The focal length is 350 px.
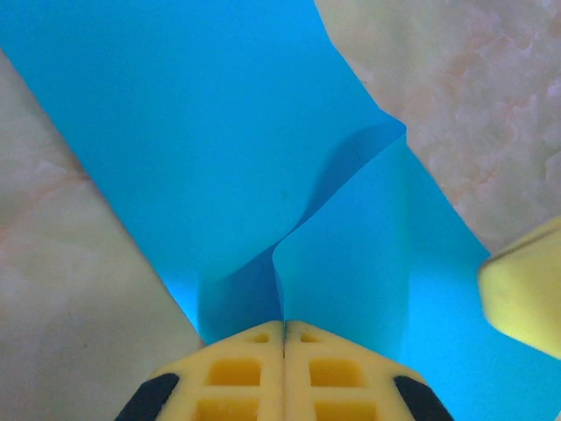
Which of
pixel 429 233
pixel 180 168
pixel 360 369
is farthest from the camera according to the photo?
pixel 429 233

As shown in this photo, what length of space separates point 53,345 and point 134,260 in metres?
0.026

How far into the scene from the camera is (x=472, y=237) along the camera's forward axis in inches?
5.01

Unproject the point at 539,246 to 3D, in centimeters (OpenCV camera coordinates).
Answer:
(5.6, 0.8, 7.3)

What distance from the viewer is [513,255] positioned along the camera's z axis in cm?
7.7

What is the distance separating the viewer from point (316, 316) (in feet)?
0.330

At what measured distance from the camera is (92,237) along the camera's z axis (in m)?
0.089

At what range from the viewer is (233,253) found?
0.320ft

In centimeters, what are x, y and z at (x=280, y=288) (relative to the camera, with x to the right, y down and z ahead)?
(0.0, 2.2, 9.9)

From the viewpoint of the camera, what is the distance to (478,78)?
0.509 ft

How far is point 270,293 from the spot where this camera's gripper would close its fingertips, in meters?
0.008

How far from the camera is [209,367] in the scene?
2.72 inches

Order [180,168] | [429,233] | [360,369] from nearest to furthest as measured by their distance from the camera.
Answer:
[360,369] → [180,168] → [429,233]

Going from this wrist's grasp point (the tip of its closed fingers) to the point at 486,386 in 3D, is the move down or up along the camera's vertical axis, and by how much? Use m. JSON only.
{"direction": "down", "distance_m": 0.028}

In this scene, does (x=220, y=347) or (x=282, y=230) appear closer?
(x=220, y=347)

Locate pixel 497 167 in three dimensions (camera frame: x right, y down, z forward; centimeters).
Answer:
(9.1, -1.8, 14.4)

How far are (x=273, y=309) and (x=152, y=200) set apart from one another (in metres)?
0.045

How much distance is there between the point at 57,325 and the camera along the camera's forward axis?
0.082m

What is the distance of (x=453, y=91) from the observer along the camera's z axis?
0.484 feet

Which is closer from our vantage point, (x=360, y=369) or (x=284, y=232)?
(x=360, y=369)

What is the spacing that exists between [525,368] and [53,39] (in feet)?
0.599

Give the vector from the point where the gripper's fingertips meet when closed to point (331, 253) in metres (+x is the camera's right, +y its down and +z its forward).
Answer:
(0.015, -0.017, 0.012)

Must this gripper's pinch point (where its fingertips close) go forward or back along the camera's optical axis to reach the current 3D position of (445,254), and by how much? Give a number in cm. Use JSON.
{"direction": "forward", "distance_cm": 2.6}

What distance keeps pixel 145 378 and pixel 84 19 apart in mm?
101

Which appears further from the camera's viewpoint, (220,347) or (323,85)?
(323,85)

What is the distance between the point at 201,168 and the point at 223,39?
0.153ft
